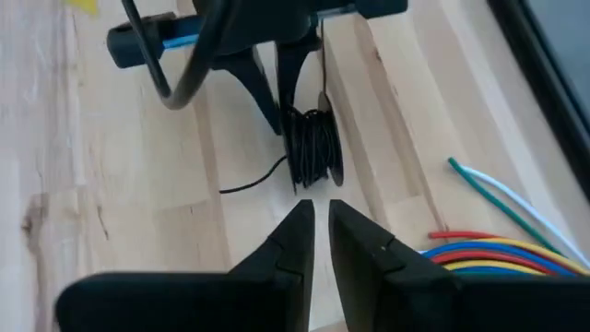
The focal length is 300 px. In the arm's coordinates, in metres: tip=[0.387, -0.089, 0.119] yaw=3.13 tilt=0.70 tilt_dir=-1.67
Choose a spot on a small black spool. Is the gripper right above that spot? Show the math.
Small black spool: at (310, 128)
Where the gripper would land: (295, 242)
Offset right in the image: about 0.006 m
Offset up in the image: about 0.072 m
Image right, in the arm's axes = (cos(yaw), sin(yaw)) = (cos(3.13), sin(3.13)) = (-1.000, 0.012)
Image up, in the arm's axes = (-sin(yaw), cos(yaw)) = (-0.012, -1.000)
Move = offset right * image right + offset up * image up = 0.006 * (-1.000, 0.012) + 0.072 * (-0.012, -1.000) = (-0.007, -0.072) m
New position = tip + move = (0.387, -0.089) + (-0.007, -0.072) = (0.380, -0.161) m
Length of the move = sqrt((-0.007)^2 + (-0.072)^2) = 0.072 m
Lined up (within 0.02 m)? 0.072 >= 0.02, so no
